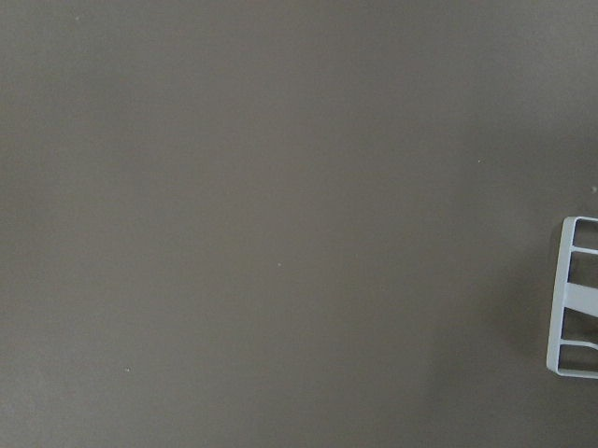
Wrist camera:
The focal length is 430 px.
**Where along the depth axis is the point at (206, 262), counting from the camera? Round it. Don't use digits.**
thirty-five centimetres

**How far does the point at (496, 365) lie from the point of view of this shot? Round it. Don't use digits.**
thirty-six centimetres

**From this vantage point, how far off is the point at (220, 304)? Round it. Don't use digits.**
thirty-five centimetres

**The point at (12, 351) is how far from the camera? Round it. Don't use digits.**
thirty-five centimetres

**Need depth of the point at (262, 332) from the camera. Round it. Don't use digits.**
thirty-six centimetres

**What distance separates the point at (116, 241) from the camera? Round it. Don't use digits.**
thirty-five centimetres

